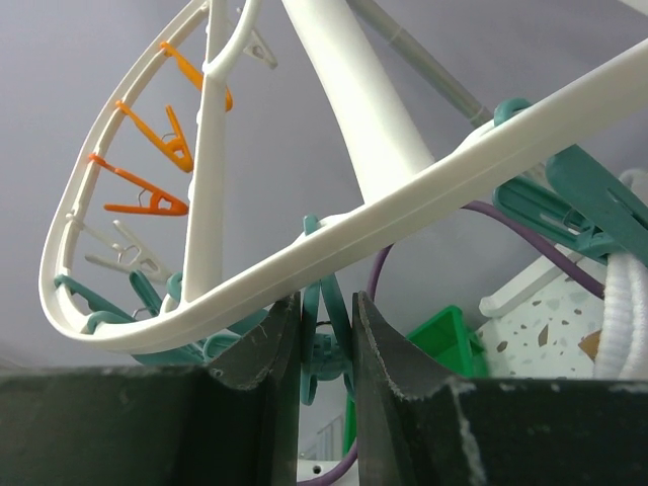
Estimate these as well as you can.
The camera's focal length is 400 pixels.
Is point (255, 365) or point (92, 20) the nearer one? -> point (255, 365)
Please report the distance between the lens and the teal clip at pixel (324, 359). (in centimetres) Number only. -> 13.3
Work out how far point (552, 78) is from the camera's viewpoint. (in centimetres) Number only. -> 47.9
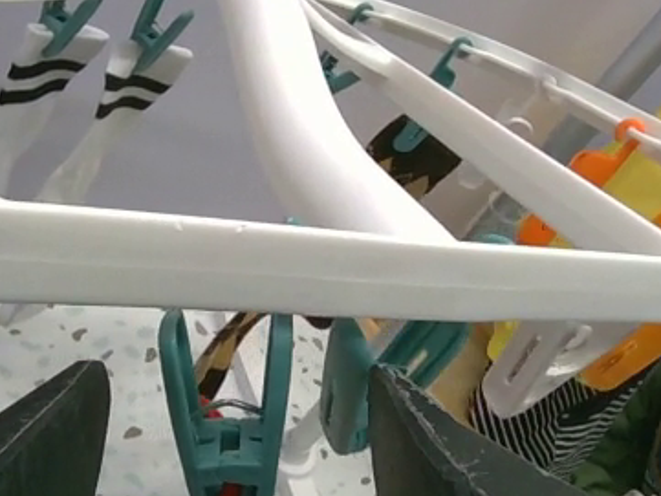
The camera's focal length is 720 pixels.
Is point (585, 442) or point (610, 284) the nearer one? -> point (610, 284)
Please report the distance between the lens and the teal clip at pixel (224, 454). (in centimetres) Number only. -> 15.4
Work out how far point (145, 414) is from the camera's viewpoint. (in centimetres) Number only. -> 65.4
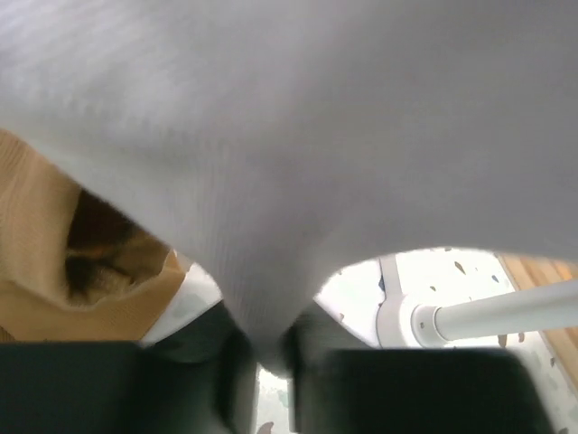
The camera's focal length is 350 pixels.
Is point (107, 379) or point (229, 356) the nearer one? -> point (107, 379)
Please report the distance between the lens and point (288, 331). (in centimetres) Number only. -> 8.7
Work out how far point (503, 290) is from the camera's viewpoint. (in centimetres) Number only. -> 37.4
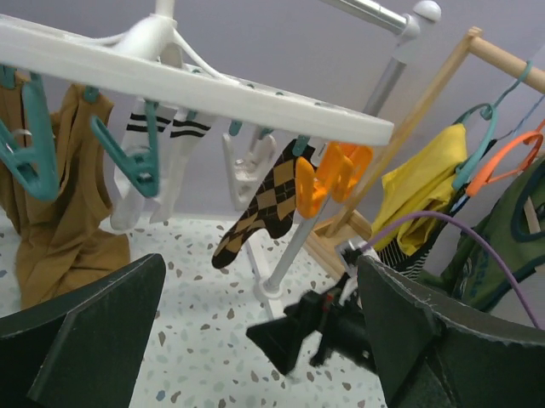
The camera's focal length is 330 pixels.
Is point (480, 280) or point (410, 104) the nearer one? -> point (480, 280)
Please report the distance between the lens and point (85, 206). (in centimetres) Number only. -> 52.7
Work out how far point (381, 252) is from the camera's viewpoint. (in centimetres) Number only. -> 78.8
